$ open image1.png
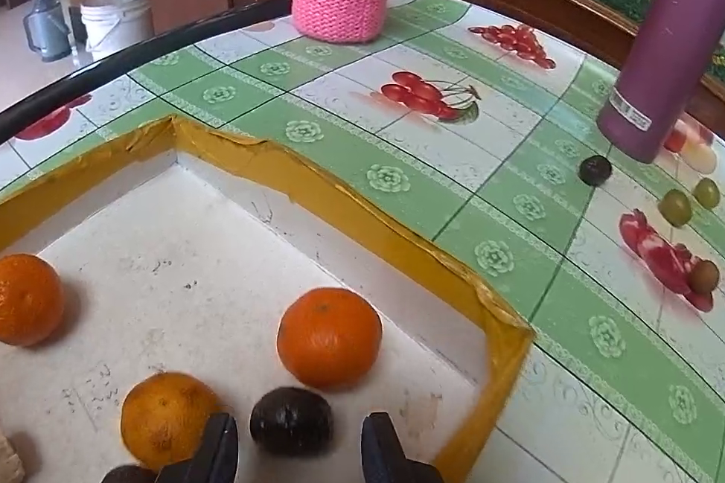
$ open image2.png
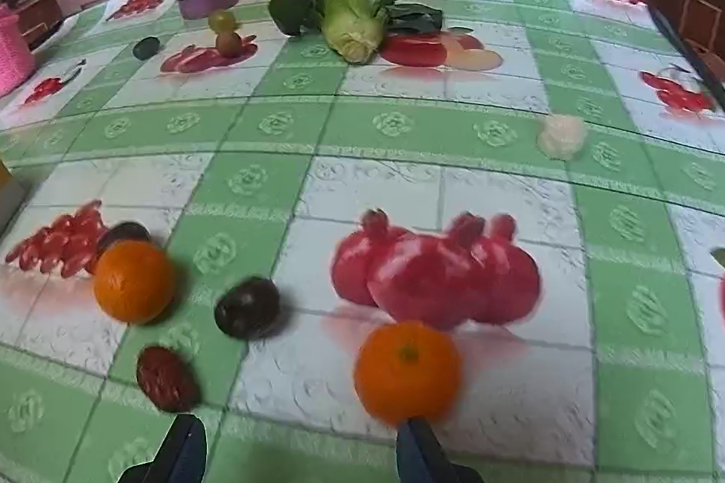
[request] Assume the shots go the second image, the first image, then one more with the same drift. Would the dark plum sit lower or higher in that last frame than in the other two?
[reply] lower
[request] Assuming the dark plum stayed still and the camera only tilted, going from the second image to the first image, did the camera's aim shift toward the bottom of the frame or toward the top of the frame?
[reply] toward the top of the frame
